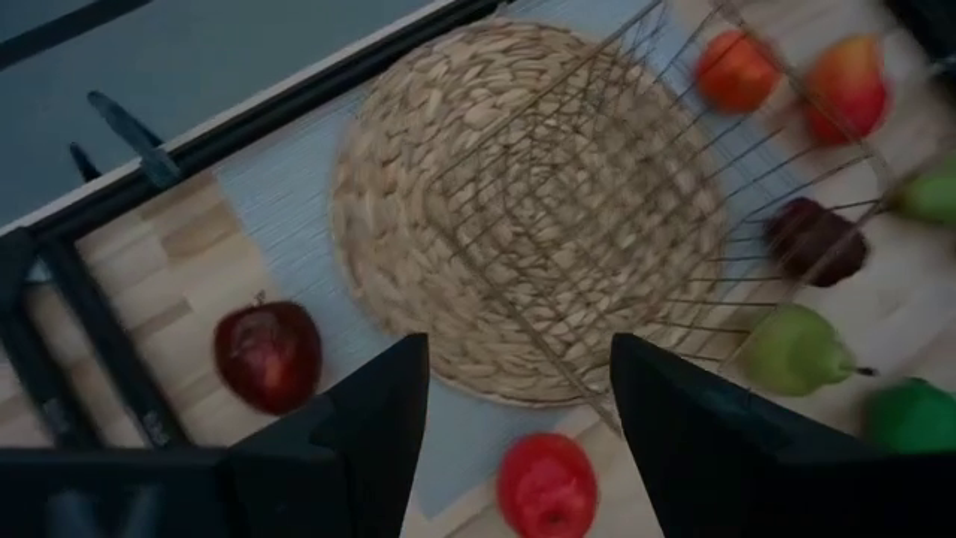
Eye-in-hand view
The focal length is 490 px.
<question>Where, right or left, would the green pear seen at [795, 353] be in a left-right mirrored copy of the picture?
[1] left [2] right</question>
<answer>[1]</answer>
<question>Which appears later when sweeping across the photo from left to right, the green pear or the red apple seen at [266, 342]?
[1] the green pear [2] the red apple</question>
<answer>[1]</answer>
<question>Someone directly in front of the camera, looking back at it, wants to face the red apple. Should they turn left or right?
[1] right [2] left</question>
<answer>[1]</answer>
